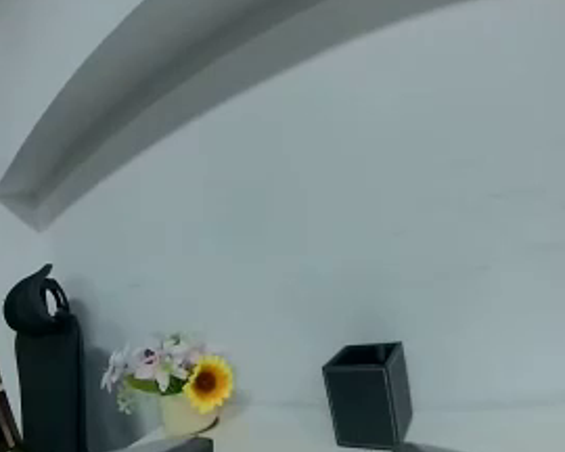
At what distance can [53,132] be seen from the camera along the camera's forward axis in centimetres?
73.0

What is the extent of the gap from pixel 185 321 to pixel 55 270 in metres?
0.661

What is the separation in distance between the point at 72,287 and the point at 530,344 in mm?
1140

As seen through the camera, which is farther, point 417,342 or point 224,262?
point 224,262

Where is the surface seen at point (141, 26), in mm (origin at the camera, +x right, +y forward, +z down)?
(-248, 513, -360)

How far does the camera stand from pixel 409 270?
409 mm

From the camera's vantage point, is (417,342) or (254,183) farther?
(254,183)

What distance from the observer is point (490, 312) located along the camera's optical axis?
35.2cm

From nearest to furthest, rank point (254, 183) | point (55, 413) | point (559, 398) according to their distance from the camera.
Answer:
point (559, 398)
point (254, 183)
point (55, 413)

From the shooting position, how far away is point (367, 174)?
442 millimetres

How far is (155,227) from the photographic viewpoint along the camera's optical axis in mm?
666

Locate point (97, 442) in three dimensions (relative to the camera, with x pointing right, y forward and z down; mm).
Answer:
(-707, 911, 768)

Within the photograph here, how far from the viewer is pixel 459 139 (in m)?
0.380

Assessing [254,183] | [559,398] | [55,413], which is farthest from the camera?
[55,413]

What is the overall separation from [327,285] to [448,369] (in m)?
0.216

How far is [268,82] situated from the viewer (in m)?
0.525

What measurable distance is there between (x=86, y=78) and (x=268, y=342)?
2.107 feet

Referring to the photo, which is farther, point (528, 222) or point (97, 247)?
point (97, 247)

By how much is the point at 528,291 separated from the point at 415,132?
0.256 metres

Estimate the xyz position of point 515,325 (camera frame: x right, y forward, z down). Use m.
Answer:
(0.302, 0.334, 0.119)

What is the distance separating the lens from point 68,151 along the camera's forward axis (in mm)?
848

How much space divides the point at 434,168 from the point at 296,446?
1.390ft

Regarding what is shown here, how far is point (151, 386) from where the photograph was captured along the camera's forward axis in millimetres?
469
